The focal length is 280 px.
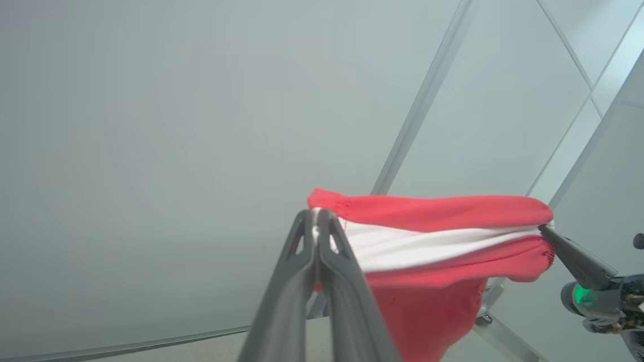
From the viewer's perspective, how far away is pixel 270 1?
411 millimetres

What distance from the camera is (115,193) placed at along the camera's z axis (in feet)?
1.391

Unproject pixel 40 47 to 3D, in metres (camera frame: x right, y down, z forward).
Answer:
(-0.339, -0.161, 0.308)

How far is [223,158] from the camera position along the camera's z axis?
1.581 feet

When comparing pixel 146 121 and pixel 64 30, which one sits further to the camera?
pixel 146 121

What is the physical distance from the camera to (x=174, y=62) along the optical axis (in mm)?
390

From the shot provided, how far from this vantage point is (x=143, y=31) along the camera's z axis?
1.163 ft

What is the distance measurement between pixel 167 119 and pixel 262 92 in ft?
0.511

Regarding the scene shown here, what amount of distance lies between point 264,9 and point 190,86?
0.163 meters

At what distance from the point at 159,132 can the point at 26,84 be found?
0.526ft

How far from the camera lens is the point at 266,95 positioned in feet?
1.545

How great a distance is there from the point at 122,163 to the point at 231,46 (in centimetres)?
24.5

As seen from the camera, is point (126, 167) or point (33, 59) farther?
point (126, 167)

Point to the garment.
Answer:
(438, 213)

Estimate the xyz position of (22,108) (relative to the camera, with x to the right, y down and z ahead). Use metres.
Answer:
(-0.381, -0.093, 0.326)

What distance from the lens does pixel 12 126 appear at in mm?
330

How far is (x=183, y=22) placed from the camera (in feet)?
1.220
